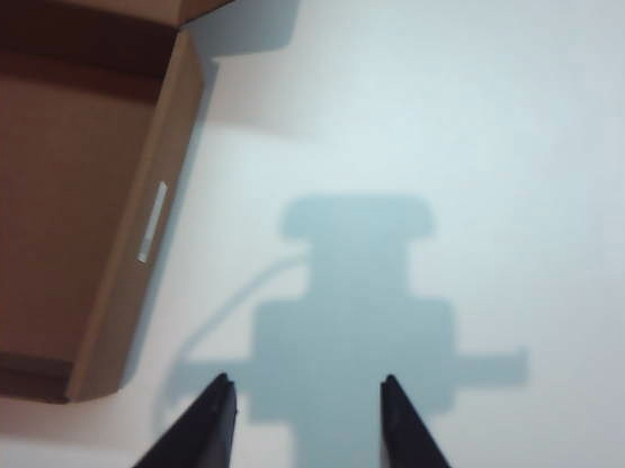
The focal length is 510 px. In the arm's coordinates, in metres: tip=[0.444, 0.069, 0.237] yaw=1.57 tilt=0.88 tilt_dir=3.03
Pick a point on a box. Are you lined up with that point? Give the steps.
Box: pixel (94, 210)
Where the gripper would land if it went straight down: (294, 374)
Gap right in the image ≈ -0.121 m
Gap up in the image ≈ 0.088 m
Image right, in the arm's axes = (cos(yaw), sin(yaw)) = (cos(1.57), sin(1.57)) = (0.001, 1.000)
Image up, in the arm's axes = (-sin(yaw), cos(yaw)) = (-1.000, 0.001)
Move = gap right · image right + gap up · image up = -0.121 · (0.001, 1.000) + 0.088 · (-1.000, 0.001) = (-0.088, -0.121) m
New position = tip + move = (0.444, 0.069) + (-0.088, -0.121) = (0.356, -0.052) m
Distance to move = √((-0.088)² + (-0.121)²) = 0.150 m
Lined up (within 0.02 m)? 0.150 ≥ 0.02, so no
